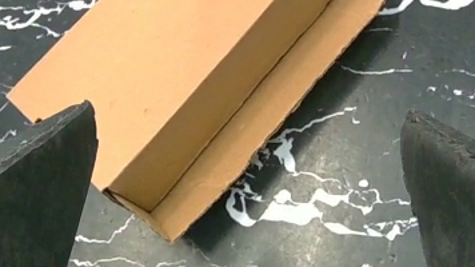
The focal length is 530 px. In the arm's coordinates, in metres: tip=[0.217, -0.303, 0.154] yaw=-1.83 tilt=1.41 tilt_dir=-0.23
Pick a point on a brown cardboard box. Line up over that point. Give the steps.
Brown cardboard box: pixel (210, 40)
Where the gripper would land: (303, 233)
Error right in the picture: about -0.039 m
Error up in the picture: about 0.089 m
Picture right, in the arm's axes = (cos(yaw), sin(yaw)) = (cos(-1.83), sin(-1.83)) = (-0.256, -0.967)
Picture up, in the arm's axes = (-sin(yaw), cos(yaw)) = (0.967, -0.256)
Move = error right * picture right + error up * picture up = -0.039 * (-0.256, -0.967) + 0.089 * (0.967, -0.256) = (0.096, 0.015) m
Target = tip + move = (0.217, -0.303) + (0.096, 0.015) = (0.313, -0.288) m
Length of the move = sqrt(0.096^2 + 0.015^2) = 0.097 m
Lined up already (within 0.02 m)? 0.097 >= 0.02, so no
